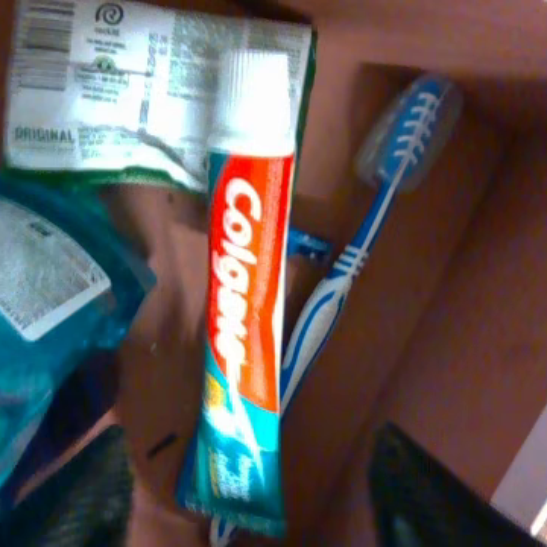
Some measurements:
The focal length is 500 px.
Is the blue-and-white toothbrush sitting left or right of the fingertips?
right
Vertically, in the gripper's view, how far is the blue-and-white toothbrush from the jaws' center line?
up by 4.3 centimeters
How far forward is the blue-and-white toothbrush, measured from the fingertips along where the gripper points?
8.4 centimeters
